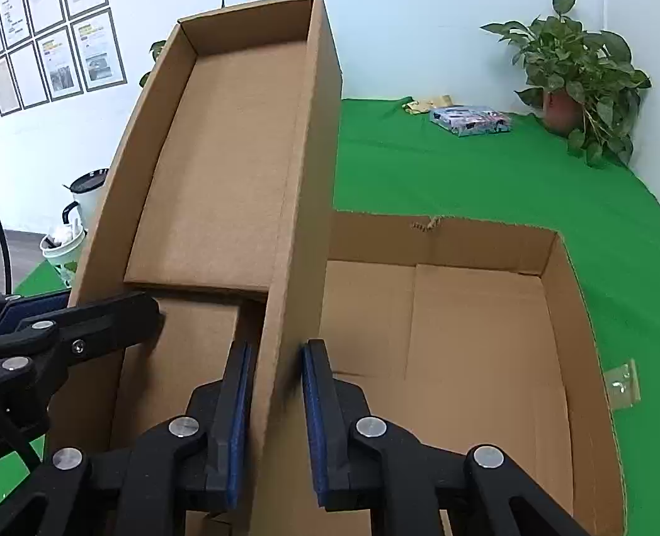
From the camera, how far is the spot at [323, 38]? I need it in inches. 6.2 in
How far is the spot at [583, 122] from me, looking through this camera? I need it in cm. 77.0 cm
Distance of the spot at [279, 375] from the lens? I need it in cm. 10.4 cm
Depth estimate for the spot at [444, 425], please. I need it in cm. 34.1 cm
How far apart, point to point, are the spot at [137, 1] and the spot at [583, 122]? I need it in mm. 1428 mm
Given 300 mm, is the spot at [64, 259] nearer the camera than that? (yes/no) no
